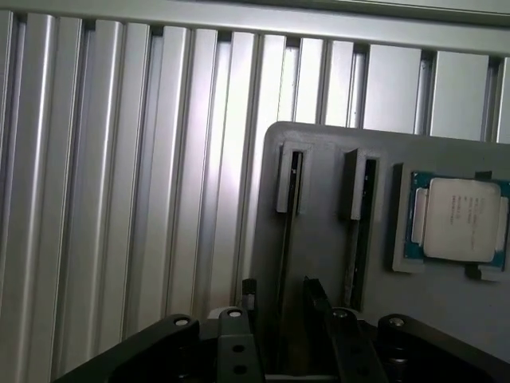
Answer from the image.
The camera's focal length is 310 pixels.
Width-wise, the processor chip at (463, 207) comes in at 1.5in.
